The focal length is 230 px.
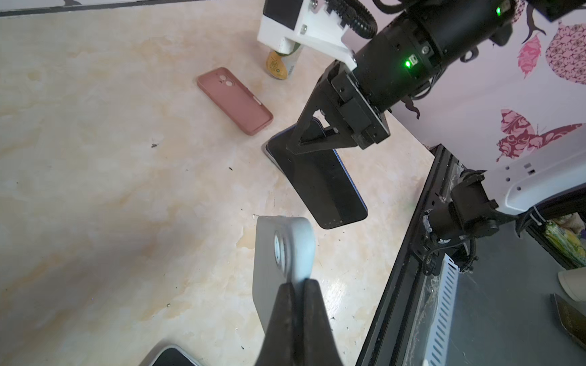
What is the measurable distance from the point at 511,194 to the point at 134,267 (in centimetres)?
53.5

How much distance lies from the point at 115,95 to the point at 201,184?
0.628 feet

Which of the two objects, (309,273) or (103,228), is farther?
(103,228)

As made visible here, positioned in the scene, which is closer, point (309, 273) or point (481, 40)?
point (309, 273)

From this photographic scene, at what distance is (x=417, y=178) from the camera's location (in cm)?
57.4

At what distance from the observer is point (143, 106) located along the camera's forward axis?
0.358 m

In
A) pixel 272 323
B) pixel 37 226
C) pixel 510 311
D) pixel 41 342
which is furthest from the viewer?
pixel 510 311

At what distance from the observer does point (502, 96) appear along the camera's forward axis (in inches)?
21.88

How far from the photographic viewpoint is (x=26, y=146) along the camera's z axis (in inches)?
10.79

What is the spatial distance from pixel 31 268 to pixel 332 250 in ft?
1.192

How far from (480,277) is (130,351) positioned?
0.626m

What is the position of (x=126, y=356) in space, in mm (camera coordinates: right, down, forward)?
(-167, 162, 237)

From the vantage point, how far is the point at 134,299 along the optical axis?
257 millimetres

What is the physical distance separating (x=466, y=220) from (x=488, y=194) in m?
0.056

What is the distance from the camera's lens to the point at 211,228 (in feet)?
1.052

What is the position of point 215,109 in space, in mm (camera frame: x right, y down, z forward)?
(-144, -130, 414)

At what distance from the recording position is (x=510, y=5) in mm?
144

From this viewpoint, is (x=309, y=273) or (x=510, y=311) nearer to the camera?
(x=309, y=273)

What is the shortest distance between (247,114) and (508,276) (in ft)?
2.267

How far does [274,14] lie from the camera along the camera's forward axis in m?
0.179

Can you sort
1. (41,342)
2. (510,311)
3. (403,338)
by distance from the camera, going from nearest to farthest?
(41,342) < (403,338) < (510,311)

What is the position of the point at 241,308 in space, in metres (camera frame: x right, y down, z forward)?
(-0.065, 0.148, 0.295)

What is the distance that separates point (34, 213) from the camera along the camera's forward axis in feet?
0.828
